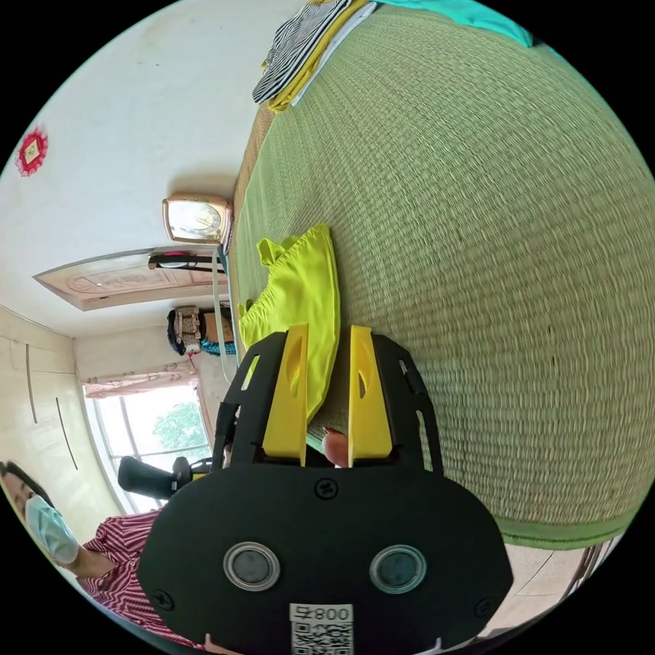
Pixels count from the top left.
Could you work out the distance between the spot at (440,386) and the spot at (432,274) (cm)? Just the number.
7.2
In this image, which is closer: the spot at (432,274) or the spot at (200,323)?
spot at (432,274)
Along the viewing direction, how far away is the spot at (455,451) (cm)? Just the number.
10.1
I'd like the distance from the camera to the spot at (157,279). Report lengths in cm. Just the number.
136.3
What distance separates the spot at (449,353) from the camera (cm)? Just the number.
11.0
